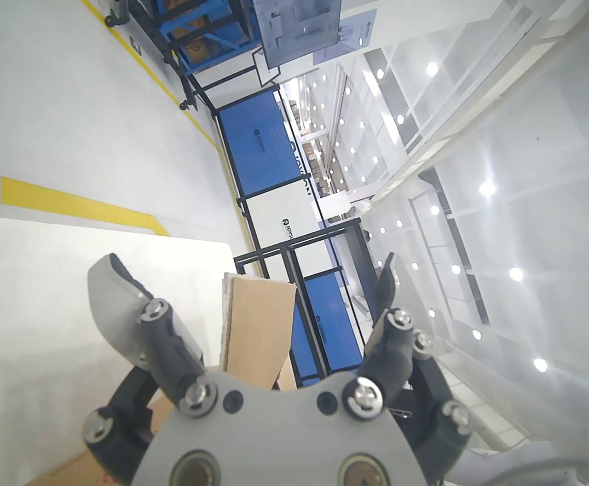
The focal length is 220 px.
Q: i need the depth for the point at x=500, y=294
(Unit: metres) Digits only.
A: 3.927
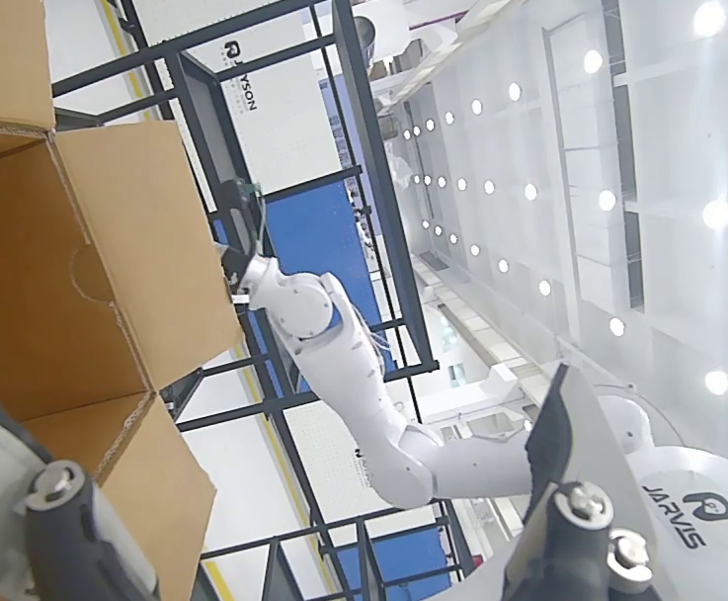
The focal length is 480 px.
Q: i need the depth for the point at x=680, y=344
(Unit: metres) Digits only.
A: 4.958
